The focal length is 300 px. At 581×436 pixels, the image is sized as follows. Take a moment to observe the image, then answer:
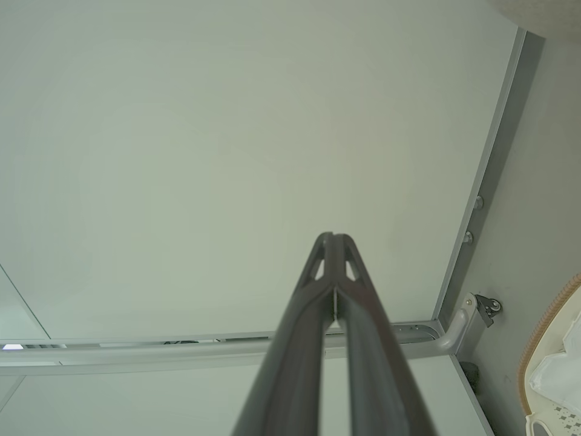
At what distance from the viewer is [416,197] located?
680mm

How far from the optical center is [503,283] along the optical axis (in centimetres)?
66.2

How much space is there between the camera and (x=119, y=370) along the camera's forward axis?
79.3 centimetres

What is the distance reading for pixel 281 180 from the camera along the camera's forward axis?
2.199 feet

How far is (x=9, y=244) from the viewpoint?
0.732 metres

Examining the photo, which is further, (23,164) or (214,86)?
(23,164)

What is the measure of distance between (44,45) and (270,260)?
60.8cm

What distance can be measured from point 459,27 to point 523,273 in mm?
523

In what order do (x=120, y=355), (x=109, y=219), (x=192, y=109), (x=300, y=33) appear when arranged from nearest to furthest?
1. (x=300, y=33)
2. (x=192, y=109)
3. (x=109, y=219)
4. (x=120, y=355)

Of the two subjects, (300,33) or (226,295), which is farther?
(226,295)

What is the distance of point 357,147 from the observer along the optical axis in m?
0.626

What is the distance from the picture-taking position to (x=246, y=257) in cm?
77.2

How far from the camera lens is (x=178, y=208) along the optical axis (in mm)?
696

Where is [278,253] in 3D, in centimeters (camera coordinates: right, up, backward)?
(-2.8, -9.1, -77.0)

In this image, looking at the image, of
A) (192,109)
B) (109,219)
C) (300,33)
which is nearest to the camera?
(300,33)

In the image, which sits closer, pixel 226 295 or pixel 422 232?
pixel 422 232

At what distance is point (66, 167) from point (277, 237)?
18.14 inches

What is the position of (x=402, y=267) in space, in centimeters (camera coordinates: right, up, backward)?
(31.0, -13.8, -79.1)

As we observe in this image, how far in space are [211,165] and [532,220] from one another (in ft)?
2.265

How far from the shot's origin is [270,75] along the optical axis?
1.850 feet

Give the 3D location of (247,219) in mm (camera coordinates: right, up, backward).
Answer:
(-98, -4, -718)

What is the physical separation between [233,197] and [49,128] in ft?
1.200

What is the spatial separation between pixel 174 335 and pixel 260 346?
262 mm
